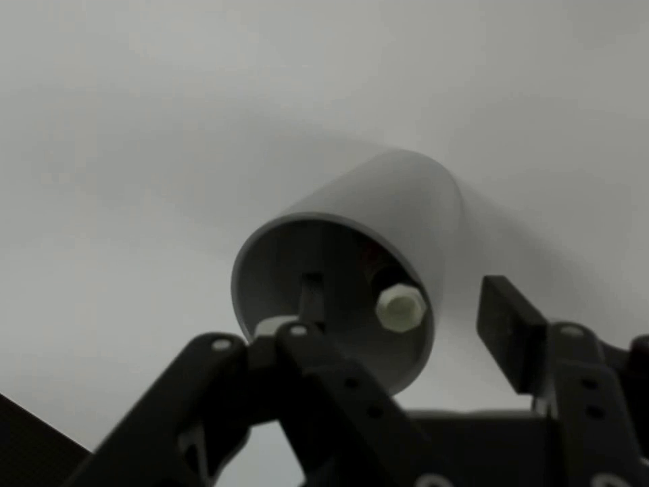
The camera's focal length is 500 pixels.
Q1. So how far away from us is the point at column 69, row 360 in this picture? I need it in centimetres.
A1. 50.2 cm

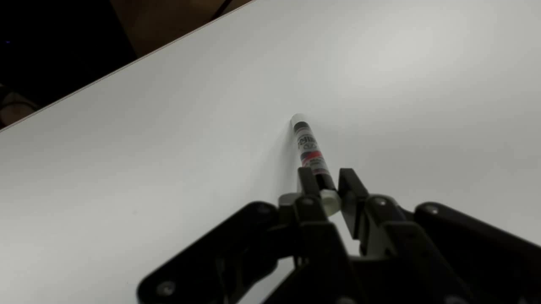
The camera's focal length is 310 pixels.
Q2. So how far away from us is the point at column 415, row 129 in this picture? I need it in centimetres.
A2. 32.1 cm

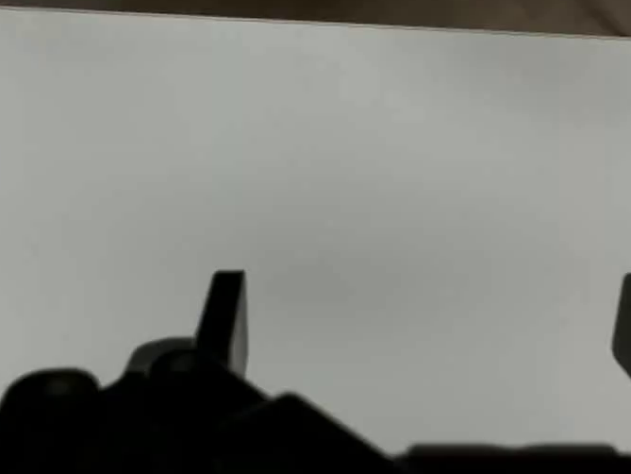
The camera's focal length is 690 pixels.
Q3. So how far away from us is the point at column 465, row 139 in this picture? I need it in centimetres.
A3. 48.1 cm

